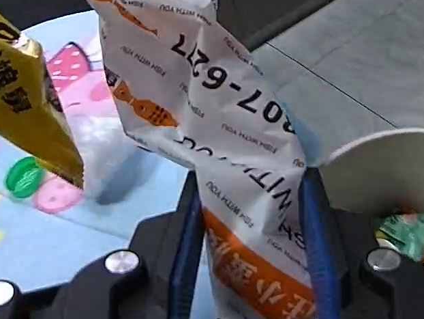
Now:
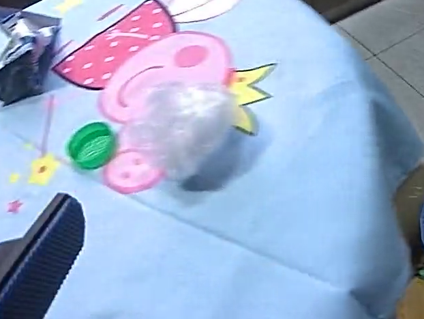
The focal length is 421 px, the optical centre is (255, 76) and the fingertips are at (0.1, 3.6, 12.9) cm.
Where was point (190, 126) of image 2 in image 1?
[92, 149]
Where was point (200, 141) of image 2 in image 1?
[103, 161]
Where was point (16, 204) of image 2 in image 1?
out of view
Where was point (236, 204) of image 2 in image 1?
[138, 211]
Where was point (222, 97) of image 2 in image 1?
[117, 121]
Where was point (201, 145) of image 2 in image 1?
[105, 165]
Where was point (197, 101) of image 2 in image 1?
[97, 127]
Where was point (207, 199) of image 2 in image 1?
[115, 209]
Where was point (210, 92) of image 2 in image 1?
[108, 118]
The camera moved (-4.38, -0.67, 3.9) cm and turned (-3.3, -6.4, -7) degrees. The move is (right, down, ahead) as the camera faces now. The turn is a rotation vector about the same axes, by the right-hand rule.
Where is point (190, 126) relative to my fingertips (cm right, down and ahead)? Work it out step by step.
Same point in image 1: (92, 149)
Lens distortion: too large to triangulate
Depth by eye: about 22.5 cm
Right of the camera = (x - centre x) * depth / focal length = (190 - 255) * 22.5 / 421 = -3.5 cm
Down from the camera = (y - centre y) * depth / focal length = (126 - 76) * 22.5 / 421 = 2.7 cm
Offset = (right, down, depth) - fingertips = (-3.5, 2.7, 22.5) - (0.1, 3.6, 12.9) = (-3.6, -0.9, 9.6) cm
Would the fingertips close on that exact spot? no
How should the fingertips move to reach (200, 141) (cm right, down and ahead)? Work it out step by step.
Same point in image 1: (103, 161)
Lens distortion: too large to triangulate
Depth by eye: about 22.4 cm
Right of the camera = (x - centre x) * depth / focal length = (200 - 255) * 22.4 / 421 = -2.9 cm
Down from the camera = (y - centre y) * depth / focal length = (141 - 76) * 22.4 / 421 = 3.5 cm
Offset = (right, down, depth) - fingertips = (-2.9, 3.5, 22.4) - (0.1, 3.6, 12.9) = (-3.0, -0.1, 9.5) cm
Would the fingertips close on that exact spot? no
